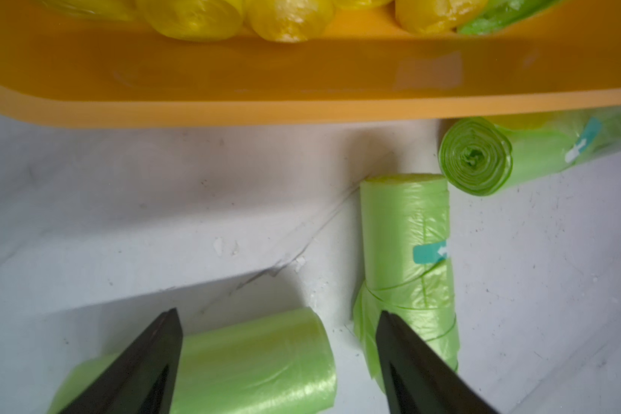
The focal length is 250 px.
If you covered the right half of this photo with your hand, would most of the green roll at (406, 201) still be visible? -> no
When laying out callouts, which side of the green roll, left or right, is nearer the gripper? -> left
